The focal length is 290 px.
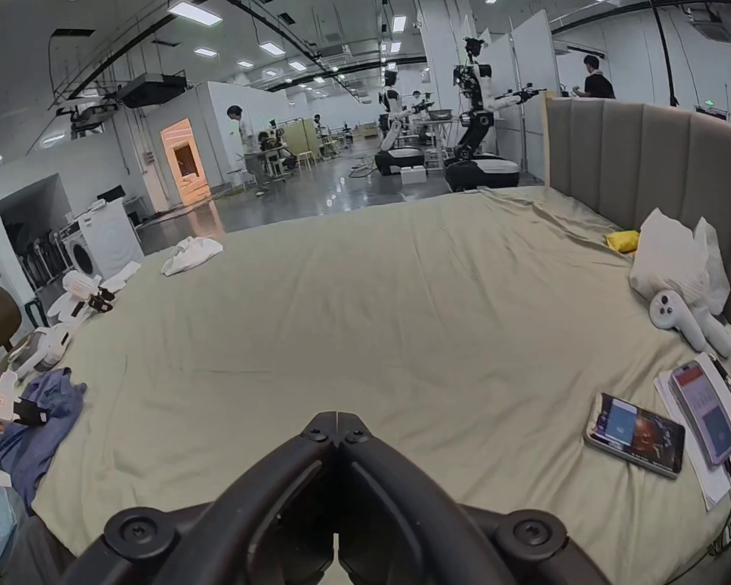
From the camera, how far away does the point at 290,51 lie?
17.895ft

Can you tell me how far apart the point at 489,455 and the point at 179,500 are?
0.345 metres

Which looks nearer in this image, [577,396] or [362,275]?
[577,396]

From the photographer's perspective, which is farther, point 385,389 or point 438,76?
point 438,76

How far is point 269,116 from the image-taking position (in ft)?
20.135

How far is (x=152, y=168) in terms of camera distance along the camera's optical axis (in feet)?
18.821

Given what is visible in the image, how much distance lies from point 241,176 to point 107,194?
3.642 m

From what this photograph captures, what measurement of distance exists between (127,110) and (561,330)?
8.947 metres

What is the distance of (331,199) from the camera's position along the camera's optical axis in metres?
3.444

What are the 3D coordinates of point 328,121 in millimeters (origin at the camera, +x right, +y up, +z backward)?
(-861, 4354, -6373)

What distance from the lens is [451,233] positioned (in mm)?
704

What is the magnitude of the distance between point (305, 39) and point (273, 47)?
3.020 feet

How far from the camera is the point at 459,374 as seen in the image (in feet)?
1.131

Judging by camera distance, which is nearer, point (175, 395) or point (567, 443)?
point (567, 443)

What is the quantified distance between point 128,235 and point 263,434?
2953 millimetres

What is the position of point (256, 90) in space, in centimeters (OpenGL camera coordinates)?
(-271.7, 529.5, -585.3)

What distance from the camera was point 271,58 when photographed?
5.480 m

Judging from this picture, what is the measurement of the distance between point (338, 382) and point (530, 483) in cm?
26.1

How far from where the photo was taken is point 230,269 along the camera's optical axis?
758 mm

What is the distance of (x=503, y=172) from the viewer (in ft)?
7.355

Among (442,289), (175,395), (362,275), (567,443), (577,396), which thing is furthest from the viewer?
(362,275)

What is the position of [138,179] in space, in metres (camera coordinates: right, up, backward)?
(-5.900, 3.008, -5.489)

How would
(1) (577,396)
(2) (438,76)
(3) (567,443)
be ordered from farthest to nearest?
(2) (438,76) > (1) (577,396) > (3) (567,443)
